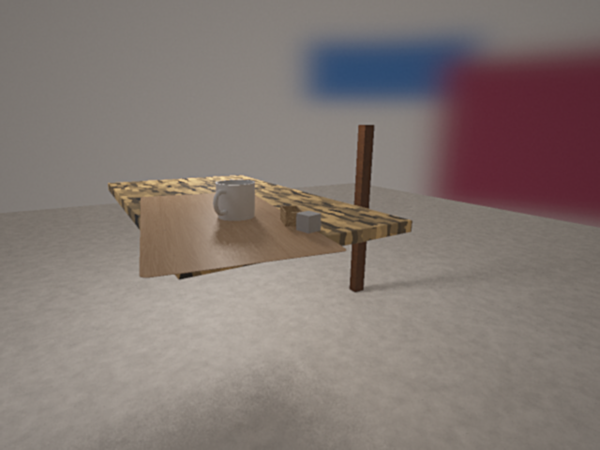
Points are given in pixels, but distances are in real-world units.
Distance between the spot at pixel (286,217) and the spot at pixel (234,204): 123 millimeters
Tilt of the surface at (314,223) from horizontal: 90°
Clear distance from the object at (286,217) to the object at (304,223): 13 millimeters
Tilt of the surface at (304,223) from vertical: 0°
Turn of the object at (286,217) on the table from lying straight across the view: 78°
